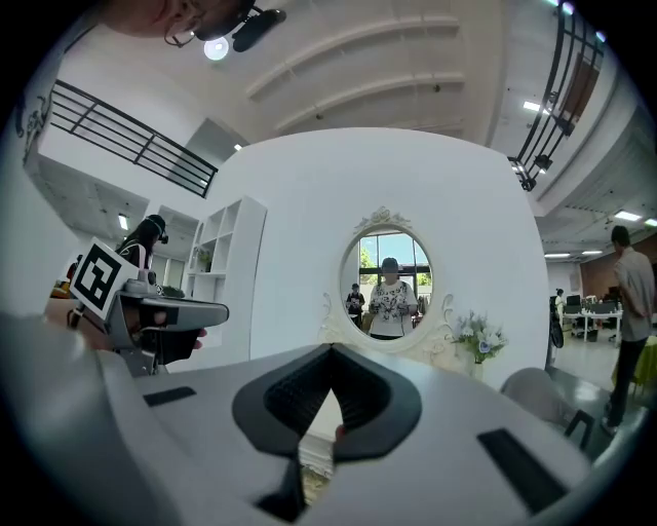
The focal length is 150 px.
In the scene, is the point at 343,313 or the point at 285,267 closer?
the point at 343,313

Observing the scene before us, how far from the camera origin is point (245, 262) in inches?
42.72

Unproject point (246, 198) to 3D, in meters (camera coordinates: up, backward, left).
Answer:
(0.543, -1.089, 0.667)

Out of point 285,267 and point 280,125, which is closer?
point 285,267

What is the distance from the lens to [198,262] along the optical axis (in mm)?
1249

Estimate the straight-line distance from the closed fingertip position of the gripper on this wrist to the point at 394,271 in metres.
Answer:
0.677

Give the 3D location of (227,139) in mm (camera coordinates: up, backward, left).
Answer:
(3549, -3095, 2865)

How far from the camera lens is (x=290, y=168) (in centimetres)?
125.0

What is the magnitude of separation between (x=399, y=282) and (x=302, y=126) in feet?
18.217

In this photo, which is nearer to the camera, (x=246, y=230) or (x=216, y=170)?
(x=246, y=230)

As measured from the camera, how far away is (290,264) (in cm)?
98.4

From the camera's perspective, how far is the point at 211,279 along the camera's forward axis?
1363 millimetres

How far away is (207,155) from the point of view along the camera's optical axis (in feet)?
10.107

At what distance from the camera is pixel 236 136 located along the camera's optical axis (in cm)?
304.4

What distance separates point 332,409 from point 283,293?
0.691 m

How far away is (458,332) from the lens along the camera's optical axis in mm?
505

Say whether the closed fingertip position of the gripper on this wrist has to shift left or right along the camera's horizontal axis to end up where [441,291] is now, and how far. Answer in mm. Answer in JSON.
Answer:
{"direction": "right", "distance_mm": 486}

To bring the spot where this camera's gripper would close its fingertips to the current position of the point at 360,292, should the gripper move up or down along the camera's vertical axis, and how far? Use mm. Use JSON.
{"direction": "down", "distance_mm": 75}

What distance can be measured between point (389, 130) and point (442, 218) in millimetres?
843

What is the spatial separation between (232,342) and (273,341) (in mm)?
334

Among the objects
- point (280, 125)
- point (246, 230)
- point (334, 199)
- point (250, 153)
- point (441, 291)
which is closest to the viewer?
point (441, 291)

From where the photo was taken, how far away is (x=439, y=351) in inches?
20.40

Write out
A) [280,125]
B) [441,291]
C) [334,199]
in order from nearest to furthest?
[441,291]
[334,199]
[280,125]

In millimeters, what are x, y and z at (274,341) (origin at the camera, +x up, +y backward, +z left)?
(-490, -924, 366)

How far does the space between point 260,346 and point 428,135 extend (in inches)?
75.02

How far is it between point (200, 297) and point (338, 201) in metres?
1.546

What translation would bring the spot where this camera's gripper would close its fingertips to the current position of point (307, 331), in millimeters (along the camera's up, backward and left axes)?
(-312, -724, 123)
